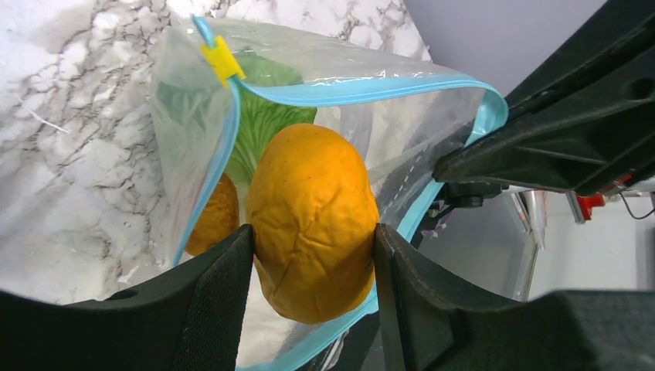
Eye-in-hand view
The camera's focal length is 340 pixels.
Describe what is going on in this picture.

A black gripper holds a shiny orange, rounded object at the mouth of a clear plastic bag with blue edging. A second gripper is at the bag's edge on the right, and something green and leafy and a brownish-orange item are inside the bag. A marble-patterned surface is on the left.

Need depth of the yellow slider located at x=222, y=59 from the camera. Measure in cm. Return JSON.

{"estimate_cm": 10}

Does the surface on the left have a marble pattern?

Yes, it is white with grey marble-like veins.

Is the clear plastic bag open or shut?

Open

